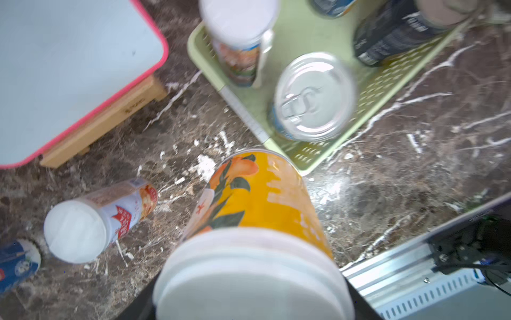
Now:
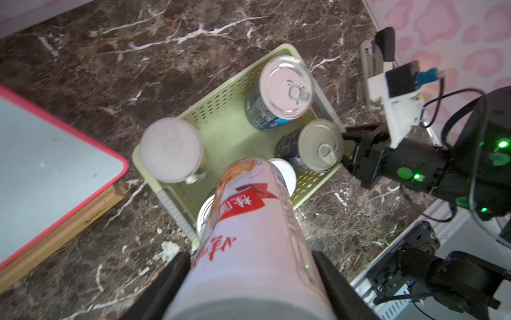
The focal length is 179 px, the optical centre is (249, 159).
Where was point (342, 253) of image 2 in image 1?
[401, 208]
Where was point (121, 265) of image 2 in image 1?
[158, 170]
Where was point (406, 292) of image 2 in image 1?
[477, 271]
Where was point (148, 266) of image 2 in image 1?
[183, 177]
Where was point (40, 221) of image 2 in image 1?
[84, 98]
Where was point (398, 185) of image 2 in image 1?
[505, 137]
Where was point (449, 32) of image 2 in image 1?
out of view
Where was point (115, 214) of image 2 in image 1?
[154, 118]
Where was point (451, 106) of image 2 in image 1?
out of view
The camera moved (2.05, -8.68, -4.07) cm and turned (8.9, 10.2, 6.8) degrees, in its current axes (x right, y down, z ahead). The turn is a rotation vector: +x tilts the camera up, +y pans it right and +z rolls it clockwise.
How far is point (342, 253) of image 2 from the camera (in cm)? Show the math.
Same point in image 1: (401, 208)
Lens distortion: small, but non-square pixels can throw off triangulation
Estimated depth ≈ 39.0 cm
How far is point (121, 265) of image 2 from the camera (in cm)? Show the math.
Same point in image 1: (158, 170)
Lens distortion: small, but non-square pixels can throw off triangulation
Estimated depth ≈ 30.8 cm
